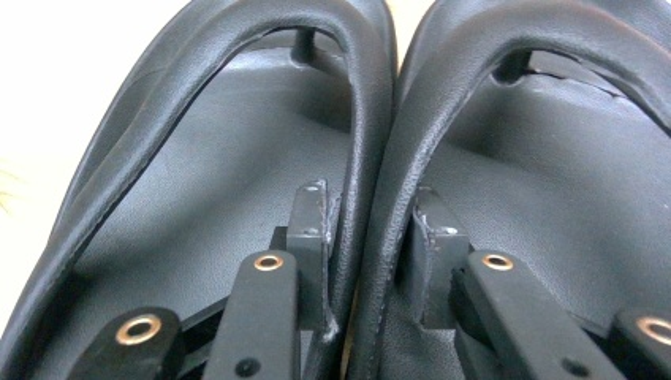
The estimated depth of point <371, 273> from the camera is 0.09 meters.
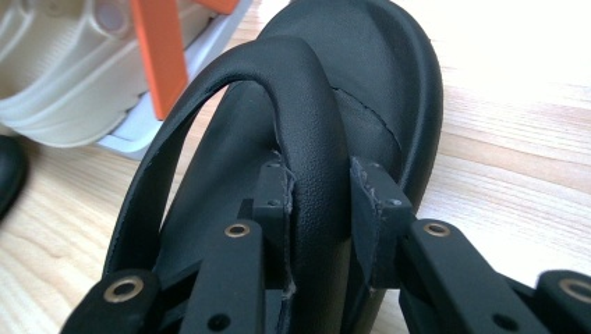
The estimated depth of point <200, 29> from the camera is 0.25 meters.
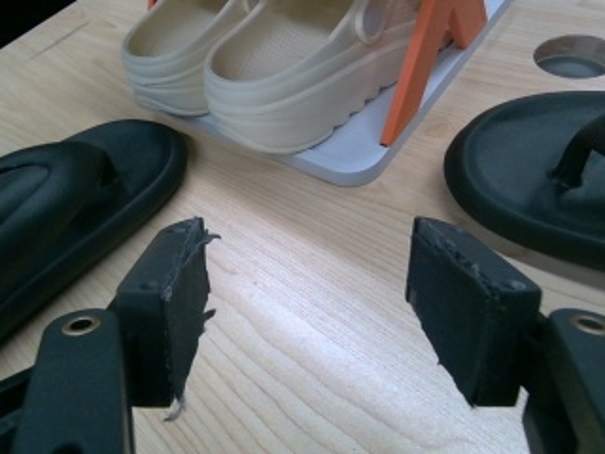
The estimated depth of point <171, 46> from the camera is 0.31 meters.
